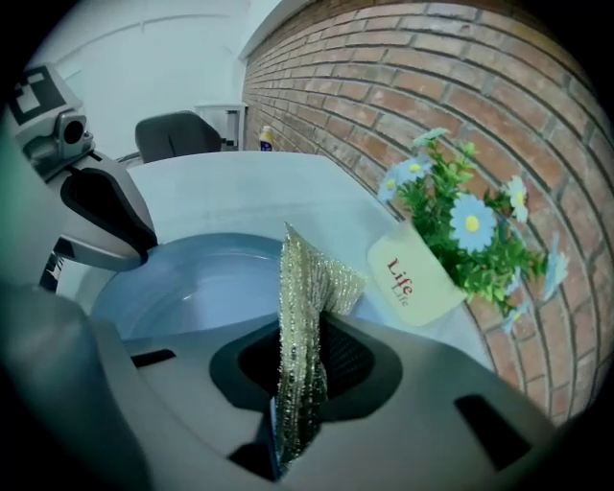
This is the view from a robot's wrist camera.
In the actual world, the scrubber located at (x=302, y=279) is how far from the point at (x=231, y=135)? roughly 2798 millimetres
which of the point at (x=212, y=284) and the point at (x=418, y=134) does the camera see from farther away the point at (x=418, y=134)
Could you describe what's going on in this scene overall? A robot gripper is holding a shiny, gold-toned piece of fabric-like material over a white table. A translucent bluish basin and a cream pot of artificial-looking flowers sit on the table, next to a brick-patterned wall. Another robot arm is visible on the left, with a dark chair in the background.
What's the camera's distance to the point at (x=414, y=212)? roughly 124 millimetres
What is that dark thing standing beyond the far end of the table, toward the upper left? It looks like the back of a dark grey chair.
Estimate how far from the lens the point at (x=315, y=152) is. roughly 477 millimetres
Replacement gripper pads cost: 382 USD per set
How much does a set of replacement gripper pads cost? A set of replacement gripper pads costs 382 USD.
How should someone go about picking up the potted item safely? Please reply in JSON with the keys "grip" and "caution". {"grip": "Hold it by the sides of the pot rather than by the stems", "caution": "Lift it gently so the petals and leaves don't get bent or knocked against the wall"}
